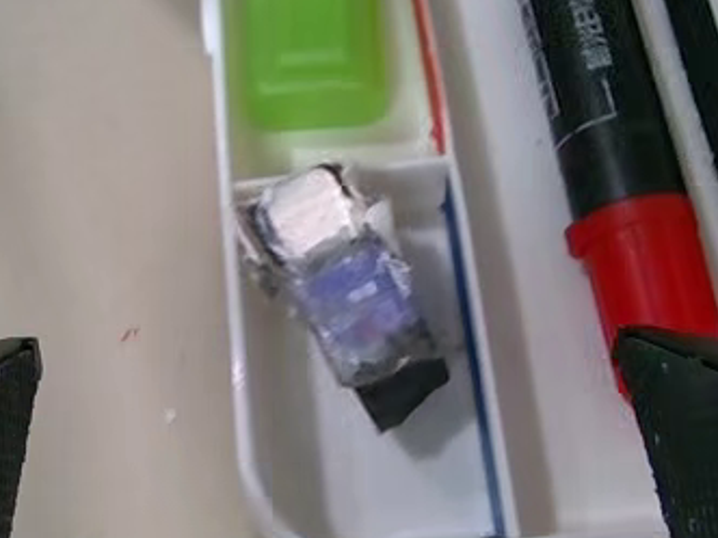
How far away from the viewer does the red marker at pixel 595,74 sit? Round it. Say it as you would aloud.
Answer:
fifteen centimetres
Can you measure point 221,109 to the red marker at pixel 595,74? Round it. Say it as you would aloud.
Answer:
six centimetres
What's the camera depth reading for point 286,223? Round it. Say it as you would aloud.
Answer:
fourteen centimetres
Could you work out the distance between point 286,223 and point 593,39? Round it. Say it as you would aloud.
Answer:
six centimetres
